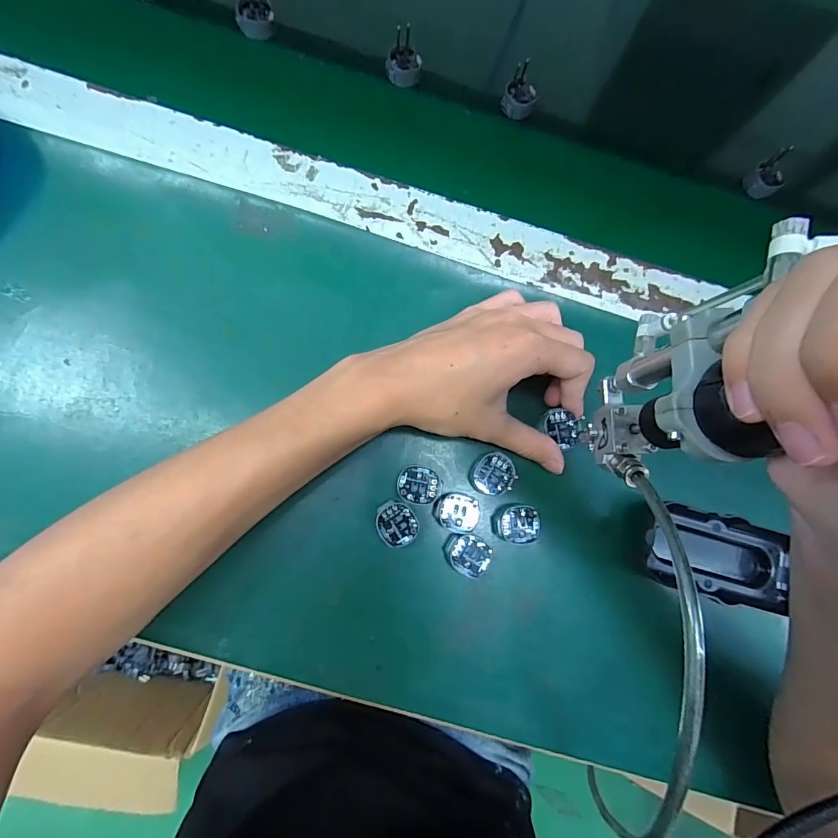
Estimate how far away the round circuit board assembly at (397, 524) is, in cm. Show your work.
Endpoints: (397, 501), (397, 547)
Actual size ~ 2.9 cm
Size in the image = 547 - 501 = 46 px
Focal length ~ 410 px
Distance = focal length * actual size / size in the image = 410 * 2.9 / 46 = 25.8 cm
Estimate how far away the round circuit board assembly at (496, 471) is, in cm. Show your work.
Endpoints: (470, 476), (517, 476)
Actual size ~ 3.1 cm
Size in the image = 517 - 470 = 47 px
Distance = focal length * actual size / size in the image = 410 * 3.1 / 47 = 27.0 cm
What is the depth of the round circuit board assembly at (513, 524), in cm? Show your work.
Endpoints: (491, 524), (540, 524)
Actual size ~ 3.2 cm
Size in the image = 540 - 491 = 49 px
Distance = focal length * actual size / size in the image = 410 * 3.2 / 49 = 26.8 cm
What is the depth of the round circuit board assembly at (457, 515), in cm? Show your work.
Endpoints: (433, 513), (480, 513)
Actual size ~ 3.0 cm
Size in the image = 480 - 433 = 47 px
Distance = focal length * actual size / size in the image = 410 * 3.0 / 47 = 26.2 cm
